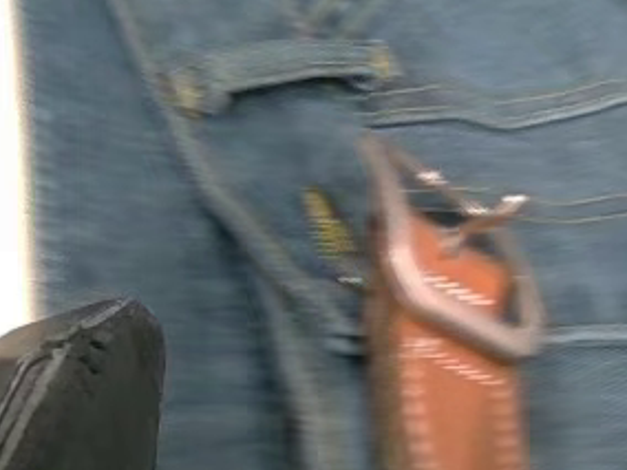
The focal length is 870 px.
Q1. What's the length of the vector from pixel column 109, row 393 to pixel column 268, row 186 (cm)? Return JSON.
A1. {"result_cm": 10.3}

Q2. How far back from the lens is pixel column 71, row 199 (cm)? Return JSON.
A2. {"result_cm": 18.8}

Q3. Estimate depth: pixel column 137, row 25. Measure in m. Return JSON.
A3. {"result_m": 0.213}

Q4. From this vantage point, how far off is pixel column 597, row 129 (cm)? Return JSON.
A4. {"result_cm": 23.4}

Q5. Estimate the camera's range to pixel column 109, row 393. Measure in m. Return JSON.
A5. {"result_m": 0.085}

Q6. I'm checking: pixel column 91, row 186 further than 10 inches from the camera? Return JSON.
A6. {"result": false}

